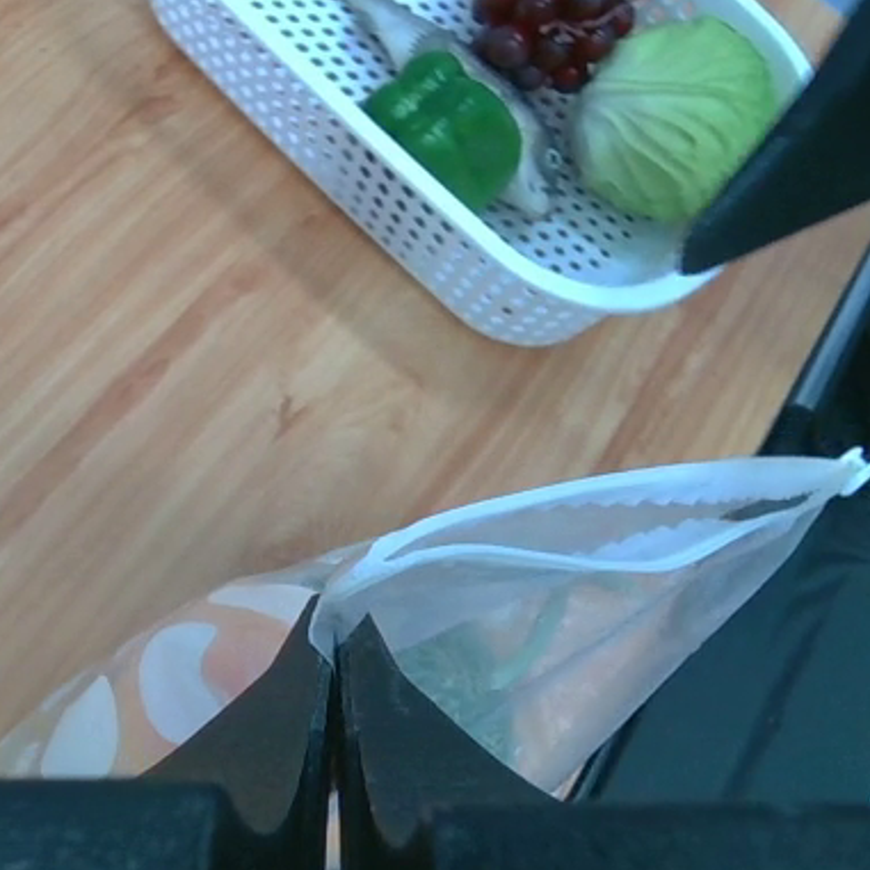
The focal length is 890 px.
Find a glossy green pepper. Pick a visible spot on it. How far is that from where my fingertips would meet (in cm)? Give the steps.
Where the fingertips would meet: at (335, 629), depth ≈ 14.9 cm
Glossy green pepper: at (446, 117), depth ≈ 37.4 cm
Ahead = object depth − fingertip depth = 37.4 − 14.9 = 22.5 cm
Right of the fingertips ≈ 4.5 cm
Down from the fingertips ≈ -18.5 cm
Straight-line distance = √(ahead² + right² + down²) = √(22.5² + 4.5² + (-18.5)²) = 29.5 cm
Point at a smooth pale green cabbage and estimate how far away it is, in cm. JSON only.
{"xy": [679, 106], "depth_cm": 42.2}
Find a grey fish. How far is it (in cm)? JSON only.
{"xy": [400, 30], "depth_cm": 47.0}
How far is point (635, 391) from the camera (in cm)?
46.7
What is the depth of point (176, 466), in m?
0.397
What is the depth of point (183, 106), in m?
0.462
